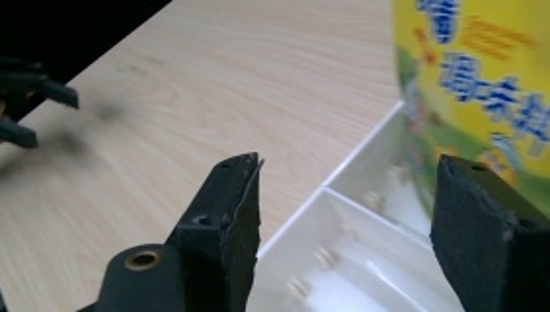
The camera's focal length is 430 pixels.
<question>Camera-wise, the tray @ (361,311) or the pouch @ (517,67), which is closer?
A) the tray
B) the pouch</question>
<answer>B</answer>
